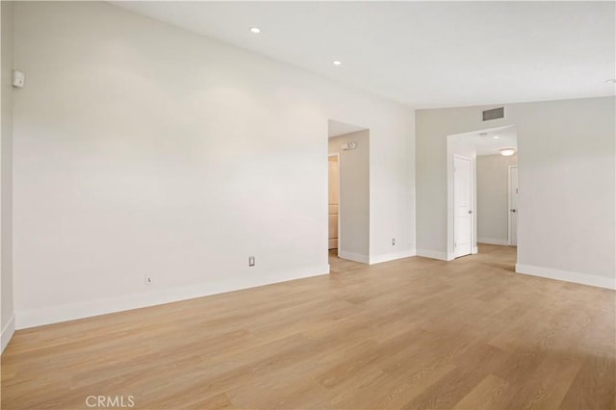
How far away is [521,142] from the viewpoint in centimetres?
493

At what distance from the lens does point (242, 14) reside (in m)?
3.07

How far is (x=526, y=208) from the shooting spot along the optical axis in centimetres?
486

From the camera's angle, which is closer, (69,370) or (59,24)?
(69,370)

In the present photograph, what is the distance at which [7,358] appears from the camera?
6.98 feet

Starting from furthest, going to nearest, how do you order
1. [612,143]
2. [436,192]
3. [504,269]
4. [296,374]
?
[436,192] → [504,269] → [612,143] → [296,374]

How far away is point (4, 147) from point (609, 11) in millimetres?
4992

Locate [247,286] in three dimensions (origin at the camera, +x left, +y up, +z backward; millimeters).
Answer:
(798, -1079, -3926)

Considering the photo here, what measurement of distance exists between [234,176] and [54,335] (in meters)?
2.30

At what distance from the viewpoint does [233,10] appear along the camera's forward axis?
2990mm

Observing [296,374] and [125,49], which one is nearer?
[296,374]

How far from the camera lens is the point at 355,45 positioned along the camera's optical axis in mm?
3539

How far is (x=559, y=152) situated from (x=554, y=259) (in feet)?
5.43

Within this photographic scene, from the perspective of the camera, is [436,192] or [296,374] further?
[436,192]

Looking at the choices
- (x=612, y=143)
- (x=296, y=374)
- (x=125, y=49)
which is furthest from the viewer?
(x=612, y=143)

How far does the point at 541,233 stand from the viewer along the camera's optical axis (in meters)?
4.73

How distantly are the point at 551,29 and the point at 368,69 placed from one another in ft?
6.83

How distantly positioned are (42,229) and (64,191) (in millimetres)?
387

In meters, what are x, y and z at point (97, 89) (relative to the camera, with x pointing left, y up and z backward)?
(2.09, 1.15, -2.94)

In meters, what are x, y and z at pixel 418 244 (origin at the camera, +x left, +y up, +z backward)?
(-2.37, -0.86, -6.37)

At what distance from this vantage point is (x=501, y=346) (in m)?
2.39

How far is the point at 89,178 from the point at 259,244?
2041 millimetres

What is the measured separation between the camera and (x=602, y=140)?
13.8ft
